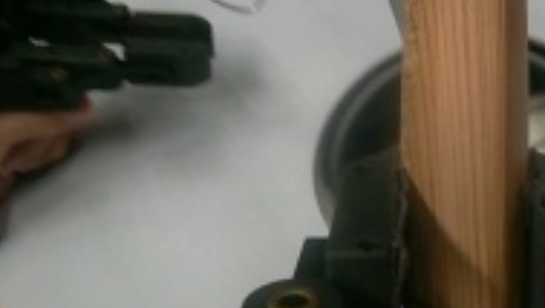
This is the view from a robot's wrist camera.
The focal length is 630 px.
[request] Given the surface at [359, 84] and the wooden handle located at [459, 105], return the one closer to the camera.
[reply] wooden handle located at [459, 105]
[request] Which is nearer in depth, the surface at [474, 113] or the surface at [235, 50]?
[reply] surface at [474, 113]
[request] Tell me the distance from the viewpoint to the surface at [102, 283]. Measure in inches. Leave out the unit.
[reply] 13.4
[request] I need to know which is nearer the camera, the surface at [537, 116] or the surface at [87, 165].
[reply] surface at [537, 116]
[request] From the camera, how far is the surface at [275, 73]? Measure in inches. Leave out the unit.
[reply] 14.9
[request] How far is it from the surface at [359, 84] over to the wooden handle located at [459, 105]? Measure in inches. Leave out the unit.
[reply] 10.0
